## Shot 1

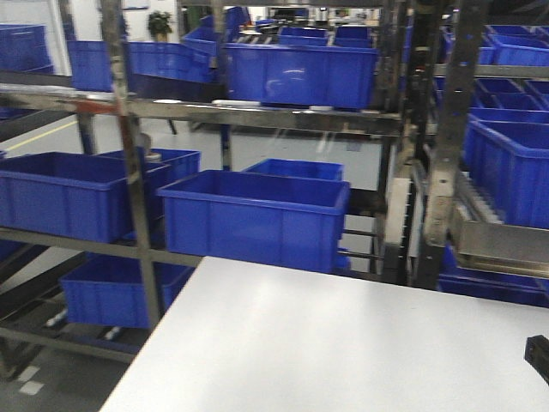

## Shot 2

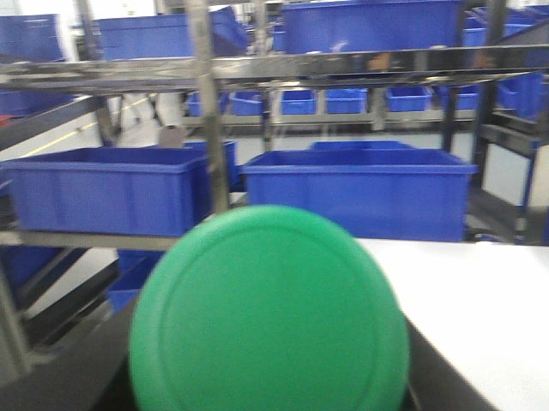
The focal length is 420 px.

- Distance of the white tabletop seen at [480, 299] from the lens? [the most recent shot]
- Around 65.0 centimeters.
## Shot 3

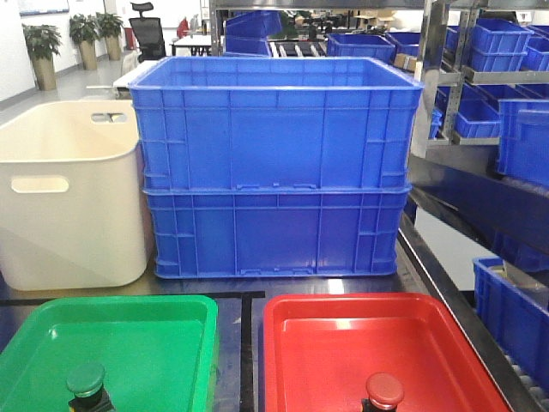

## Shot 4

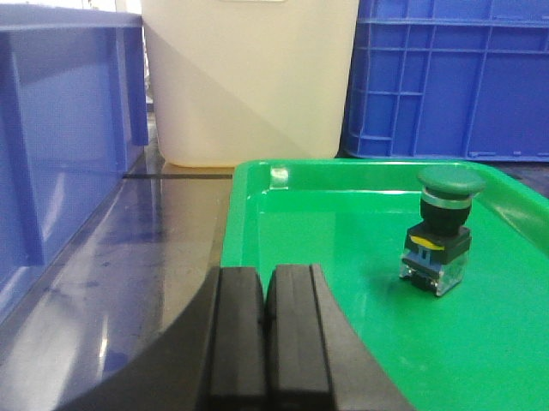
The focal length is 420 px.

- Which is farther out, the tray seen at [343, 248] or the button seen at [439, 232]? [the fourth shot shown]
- The tray.
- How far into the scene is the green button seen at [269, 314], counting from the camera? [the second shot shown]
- Around 6.7 centimeters.
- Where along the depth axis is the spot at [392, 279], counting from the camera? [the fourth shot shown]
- Around 28.6 centimeters.
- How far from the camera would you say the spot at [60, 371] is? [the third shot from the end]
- Around 6.9 centimeters.
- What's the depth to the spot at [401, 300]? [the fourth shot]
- Around 26.4 centimeters.
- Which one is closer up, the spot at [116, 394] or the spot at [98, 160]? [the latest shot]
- The spot at [116, 394].
